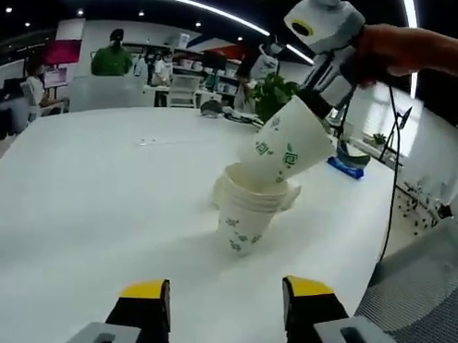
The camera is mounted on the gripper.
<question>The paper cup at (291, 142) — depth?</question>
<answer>160 millimeters.</answer>
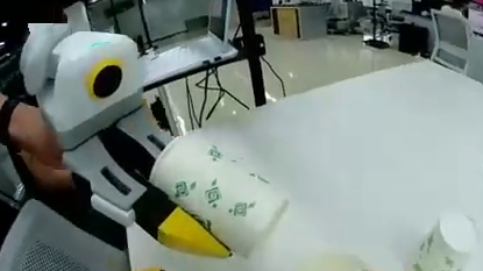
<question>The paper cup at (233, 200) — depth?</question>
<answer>145 millimeters.</answer>
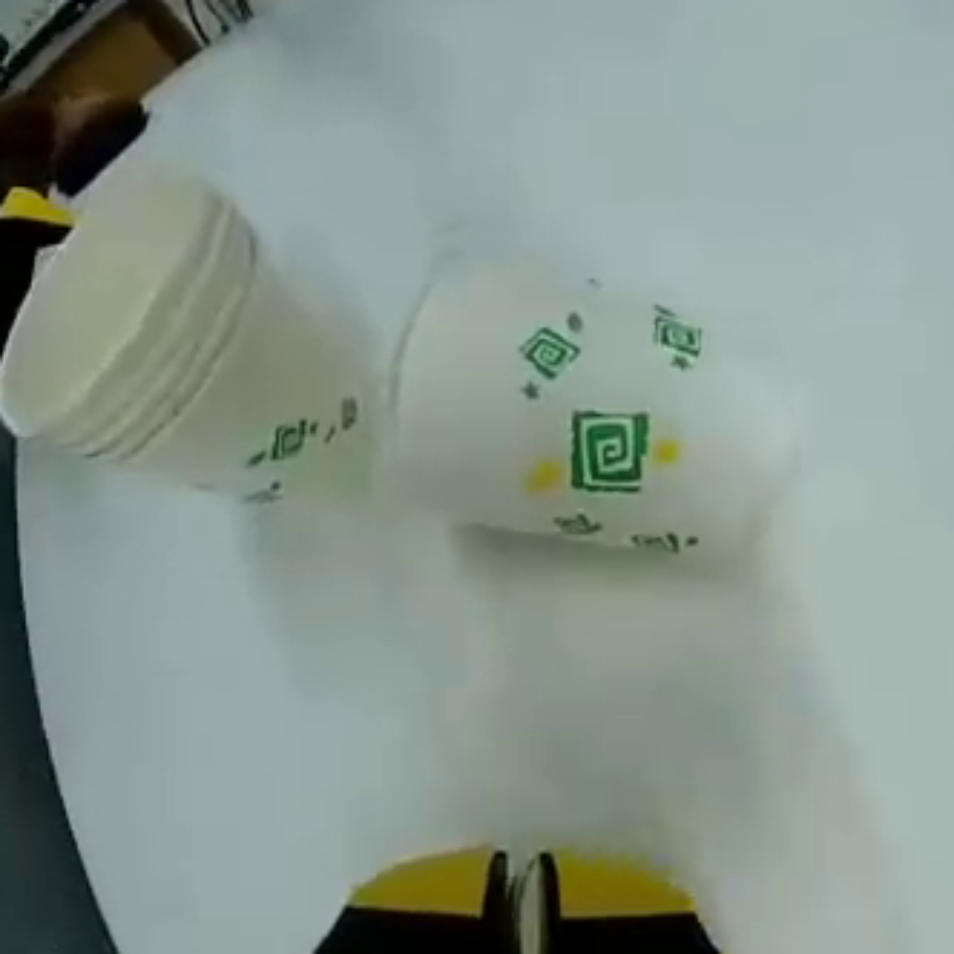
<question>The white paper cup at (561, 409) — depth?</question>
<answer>119 millimeters.</answer>
